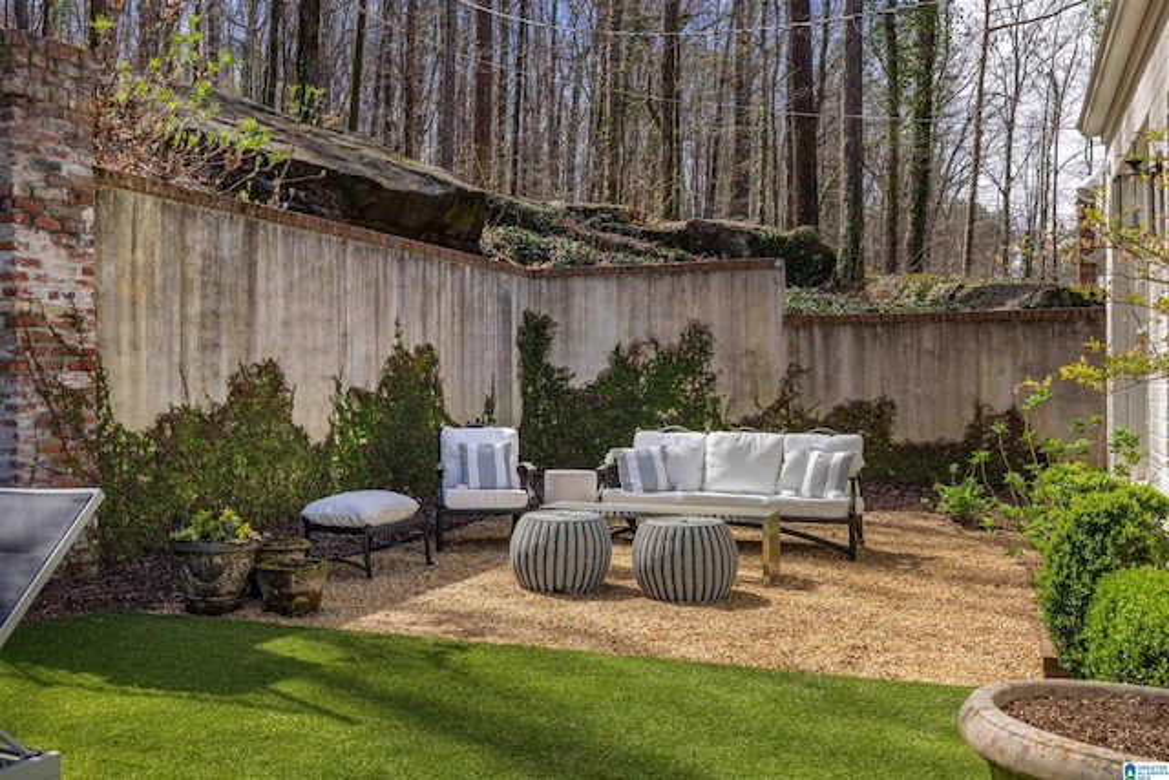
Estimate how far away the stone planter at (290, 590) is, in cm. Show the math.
Edge pixels: (255, 575), (327, 575)
Physical size ≈ 36.8 cm
Size in the image = 327 − 255 = 72 px
Focal length ≈ 1040 px
Distance = focal length × physical size ÷ size in the image = 1040 × 36.8 ÷ 72 = 531.6 cm
